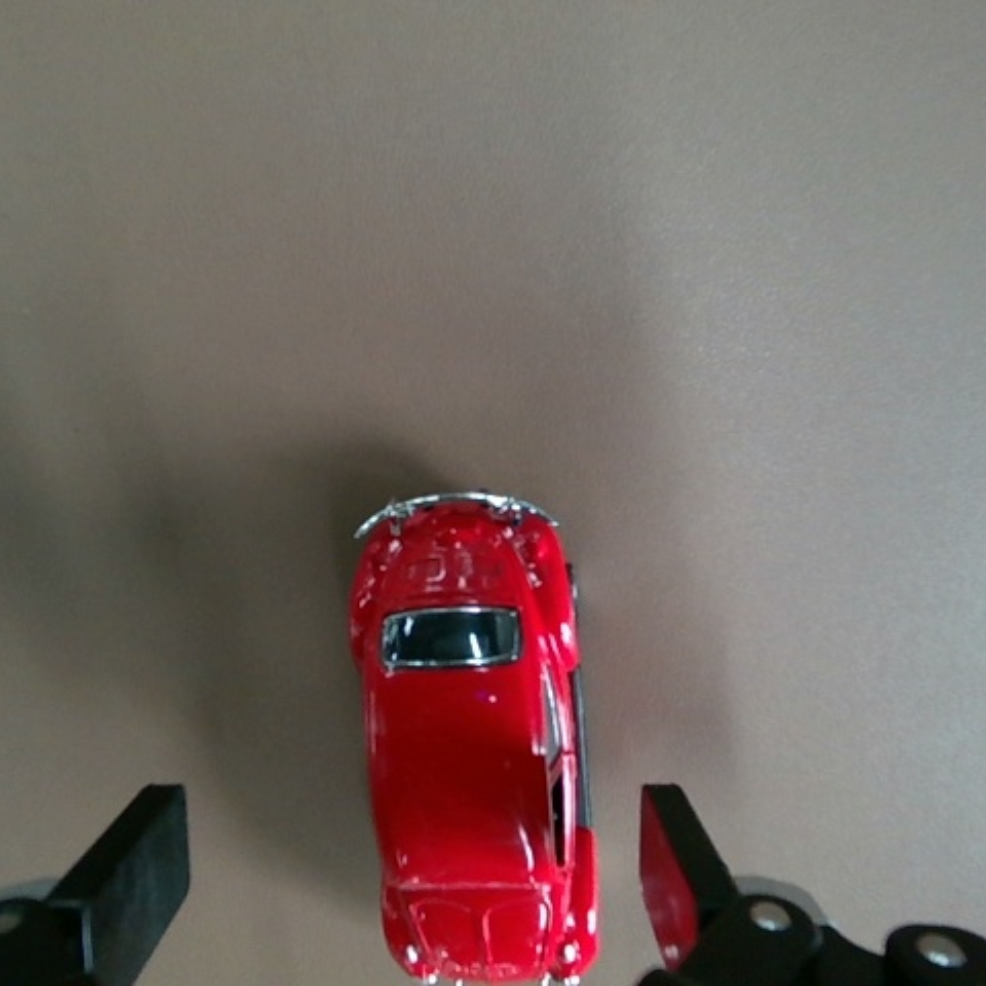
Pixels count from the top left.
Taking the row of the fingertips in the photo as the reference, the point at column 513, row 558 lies above it.
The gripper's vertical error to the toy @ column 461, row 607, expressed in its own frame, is 2 in up.
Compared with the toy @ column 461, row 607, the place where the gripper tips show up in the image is lower.
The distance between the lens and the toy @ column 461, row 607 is 6 in.
